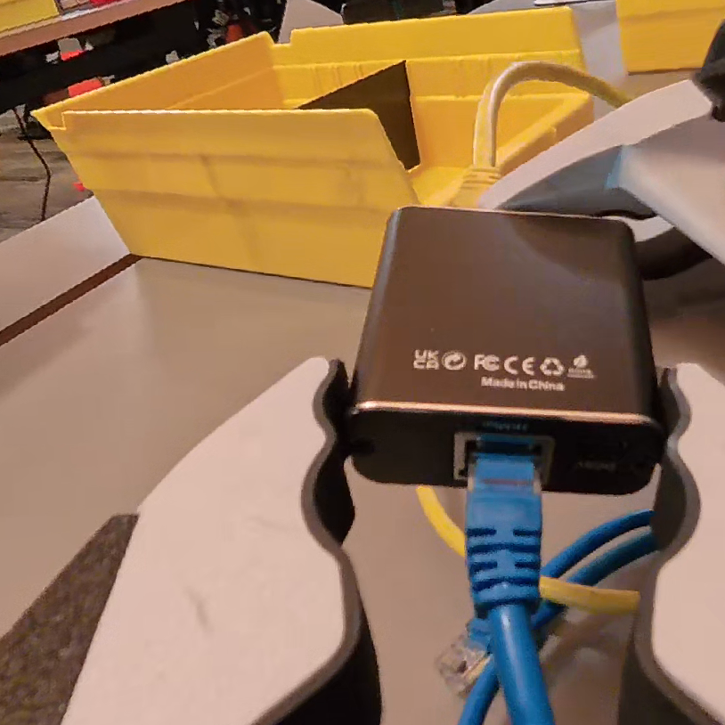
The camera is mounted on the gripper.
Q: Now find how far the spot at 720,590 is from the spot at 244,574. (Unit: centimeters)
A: Just about 5.3 cm.
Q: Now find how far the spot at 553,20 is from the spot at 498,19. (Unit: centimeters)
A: Just about 4.2 cm.
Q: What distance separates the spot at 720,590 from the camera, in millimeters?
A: I'd estimate 71 mm.
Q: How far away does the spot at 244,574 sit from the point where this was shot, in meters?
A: 0.083 m, roughly.
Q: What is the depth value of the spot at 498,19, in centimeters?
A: I'd say 49.6 cm.
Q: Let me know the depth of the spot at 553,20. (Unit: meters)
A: Approximately 0.470 m.
